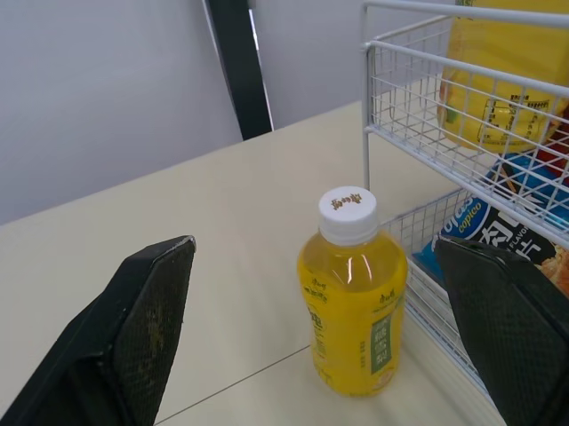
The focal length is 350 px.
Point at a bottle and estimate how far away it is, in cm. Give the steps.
Position in the image: (351, 303)
Endpoints: (305, 300), (406, 282)
Apparent size = √((406 − 305)² + (300 − 282)²) = 103 px
True size ≈ 5.6 cm
Depth = focal length × true size ÷ apparent size = 350 × 5.6 ÷ 103 = 19.0 cm
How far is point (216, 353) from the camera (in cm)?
29.1
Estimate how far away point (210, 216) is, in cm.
44.1
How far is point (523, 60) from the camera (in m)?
0.165
